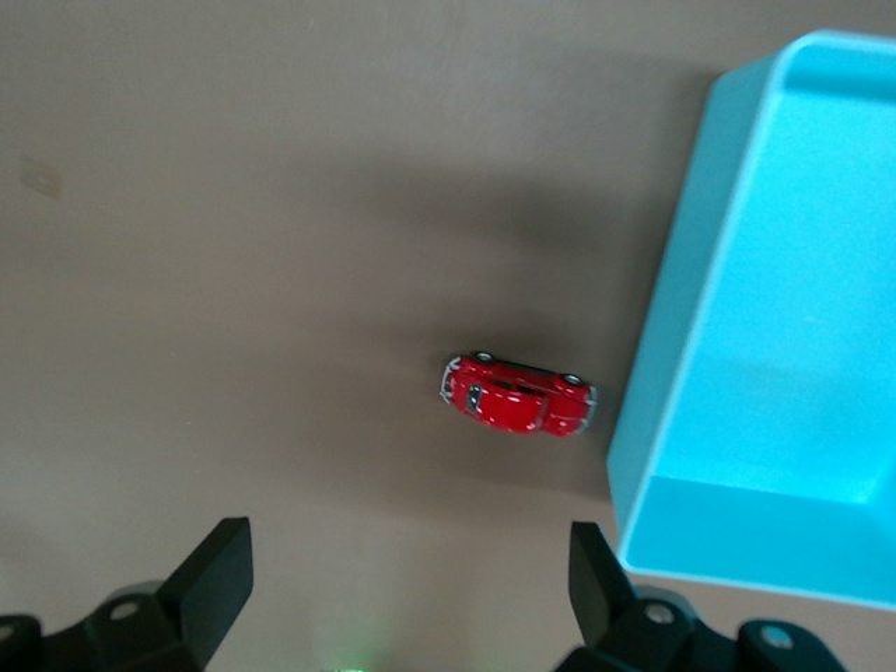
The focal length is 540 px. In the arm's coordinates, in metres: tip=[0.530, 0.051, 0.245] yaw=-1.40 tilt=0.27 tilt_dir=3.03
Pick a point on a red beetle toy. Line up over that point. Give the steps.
Red beetle toy: at (511, 398)
Going straight down, the gripper lands at: (459, 292)
Gap right in the image ≈ 0.038 m
Gap up in the image ≈ -0.060 m
Image right, in the arm's axes = (cos(yaw), sin(yaw)) = (cos(-1.40), sin(-1.40)) = (0.170, -0.985)
Image up, in the arm's axes = (-sin(yaw), cos(yaw)) = (0.985, 0.170)
Move = gap right × image right + gap up × image up = 0.038 × (0.170, -0.985) + (-0.060) × (0.985, 0.170) = (-0.053, -0.048) m
Target = tip + move = (0.530, 0.051) + (-0.053, -0.048) = (0.477, 0.003) m
Distance to move = √((-0.053)² + (-0.048)²) = 0.072 m
Lined up already (within 0.02 m)? 0.072 ≥ 0.02, so no
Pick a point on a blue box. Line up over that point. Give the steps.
Blue box: at (753, 447)
Going straight down, the gripper lands at: (459, 292)
Gap right in the image ≈ 0.237 m
Gap up in the image ≈ -0.127 m
Image right, in the arm's axes = (cos(yaw), sin(yaw)) = (cos(-1.40), sin(-1.40)) = (0.170, -0.985)
Image up, in the arm's axes = (-sin(yaw), cos(yaw)) = (0.985, 0.170)
Move = gap right × image right + gap up × image up = 0.237 × (0.170, -0.985) + (-0.127) × (0.985, 0.170) = (-0.085, -0.255) m
Target = tip + move = (0.530, 0.051) + (-0.085, -0.255) = (0.445, -0.204) m
Distance to move = √((-0.085)² + (-0.255)²) = 0.269 m
Lined up already (within 0.02 m)? 0.269 ≥ 0.02, so no
